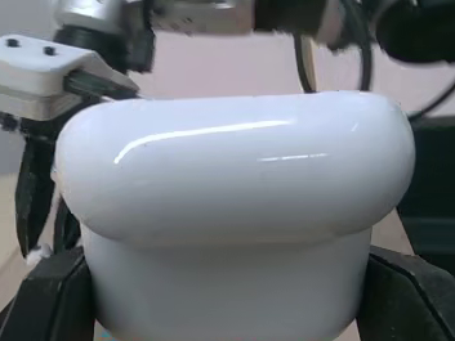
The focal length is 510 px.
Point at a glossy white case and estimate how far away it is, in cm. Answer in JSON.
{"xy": [227, 211], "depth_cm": 7.3}
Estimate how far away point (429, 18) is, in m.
0.269
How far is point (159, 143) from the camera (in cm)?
7.2
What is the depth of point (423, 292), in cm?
7.4
